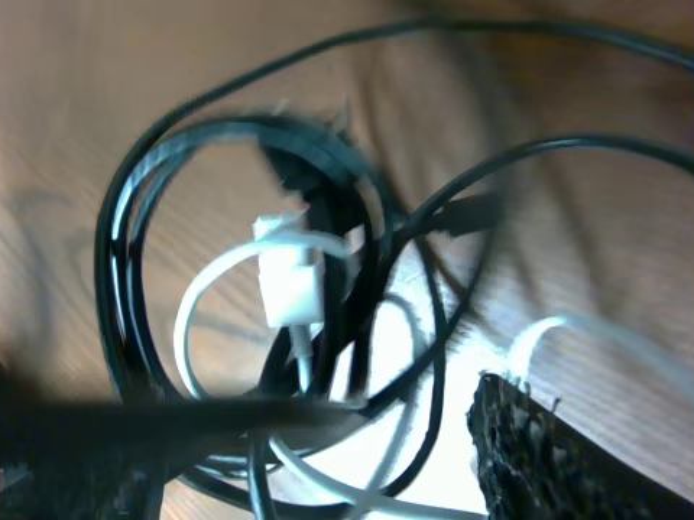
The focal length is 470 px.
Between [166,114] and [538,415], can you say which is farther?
[166,114]

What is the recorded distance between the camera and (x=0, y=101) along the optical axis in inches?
14.76

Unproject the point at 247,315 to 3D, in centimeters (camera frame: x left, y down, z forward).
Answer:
(5.6, 3.1, 26.1)

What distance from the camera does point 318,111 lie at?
23.1 centimetres

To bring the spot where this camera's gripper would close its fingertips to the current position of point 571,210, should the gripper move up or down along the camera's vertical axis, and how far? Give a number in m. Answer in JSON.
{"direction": "up", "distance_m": 0.053}

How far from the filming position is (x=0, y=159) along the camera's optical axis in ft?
1.250

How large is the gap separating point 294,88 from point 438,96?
0.076m

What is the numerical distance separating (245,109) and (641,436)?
0.758 ft

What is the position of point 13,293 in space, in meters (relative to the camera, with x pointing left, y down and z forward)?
(0.291, 0.030, 0.384)

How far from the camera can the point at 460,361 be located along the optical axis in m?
0.207

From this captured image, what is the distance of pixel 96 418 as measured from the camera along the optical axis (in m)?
0.072

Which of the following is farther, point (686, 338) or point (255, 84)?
point (255, 84)

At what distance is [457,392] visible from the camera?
209 mm

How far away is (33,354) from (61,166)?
0.164 m

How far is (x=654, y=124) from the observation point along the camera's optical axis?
17.0 centimetres

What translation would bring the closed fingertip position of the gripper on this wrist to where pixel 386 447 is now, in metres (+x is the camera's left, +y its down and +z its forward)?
(-0.027, 0.055, 0.132)

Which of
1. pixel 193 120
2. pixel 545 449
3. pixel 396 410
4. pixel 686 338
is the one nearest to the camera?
pixel 545 449

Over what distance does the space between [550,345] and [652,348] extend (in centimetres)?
3.3

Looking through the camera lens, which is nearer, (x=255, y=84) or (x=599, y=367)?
(x=599, y=367)

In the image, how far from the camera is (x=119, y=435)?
0.244ft

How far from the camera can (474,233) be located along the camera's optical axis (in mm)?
201

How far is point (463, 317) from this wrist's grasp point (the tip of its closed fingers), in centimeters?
12.5

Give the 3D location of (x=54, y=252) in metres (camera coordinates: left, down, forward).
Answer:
(0.230, -0.006, 0.350)

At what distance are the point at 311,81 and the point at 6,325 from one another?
0.361m

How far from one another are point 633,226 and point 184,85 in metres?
0.240

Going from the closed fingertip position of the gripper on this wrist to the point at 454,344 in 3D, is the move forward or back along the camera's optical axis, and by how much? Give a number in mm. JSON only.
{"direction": "forward", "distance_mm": 113}

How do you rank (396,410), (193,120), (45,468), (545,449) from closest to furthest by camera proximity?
(45,468) < (545,449) < (396,410) < (193,120)
